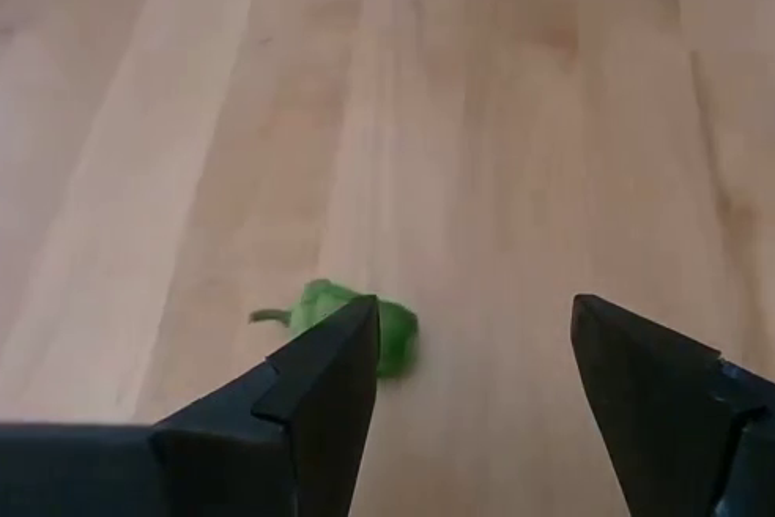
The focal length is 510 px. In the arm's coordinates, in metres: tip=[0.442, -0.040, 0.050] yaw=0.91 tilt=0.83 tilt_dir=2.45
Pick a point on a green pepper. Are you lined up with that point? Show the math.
Green pepper: pixel (326, 295)
Spot straight below the gripper: (459, 382)
Error right in the picture ≈ -0.038 m
Error up in the picture ≈ 0.018 m
Picture right, in the arm's axes = (cos(yaw), sin(yaw)) = (cos(0.91), sin(0.91)) = (0.614, 0.790)
Picture up, in the arm's axes = (-sin(yaw), cos(yaw)) = (-0.790, 0.614)
Move = error right · picture right + error up · picture up = -0.038 · (0.614, 0.790) + 0.018 · (-0.790, 0.614) = (-0.038, -0.019) m
Target = tip + move = (0.442, -0.040) + (-0.038, -0.019) = (0.404, -0.059) m
Distance to move = √((-0.038)² + (-0.019)²) = 0.042 m
Lined up (within 0.02 m)? 0.042 ≥ 0.02, so no
